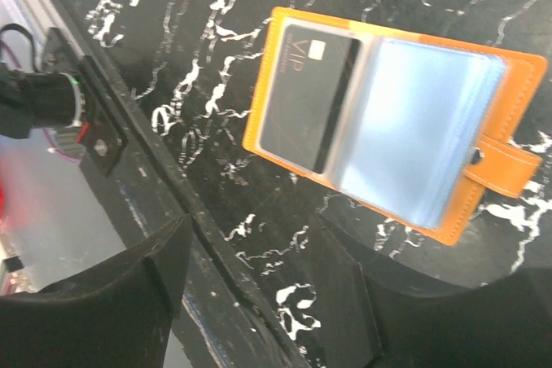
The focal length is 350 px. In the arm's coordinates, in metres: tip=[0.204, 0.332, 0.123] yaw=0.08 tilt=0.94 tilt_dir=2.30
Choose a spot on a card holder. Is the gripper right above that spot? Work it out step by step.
Card holder: pixel (396, 132)
Spot straight below the gripper: (343, 185)
Error right in the image ≈ 0.031 m
Error up in the image ≈ 0.034 m
Image right, in the arm's axes = (cos(yaw), sin(yaw)) = (cos(0.08), sin(0.08)) = (0.997, 0.080)
Image up, in the arm's axes = (-sin(yaw), cos(yaw)) = (-0.080, 0.997)
Move = error right * image right + error up * image up = 0.031 * (0.997, 0.080) + 0.034 * (-0.080, 0.997) = (0.028, 0.036) m
New position = tip + move = (0.204, 0.332) + (0.028, 0.036) = (0.232, 0.368) m
Distance to move = sqrt(0.028^2 + 0.036^2) = 0.046 m
Lined up (within 0.02 m)? 0.046 >= 0.02, so no
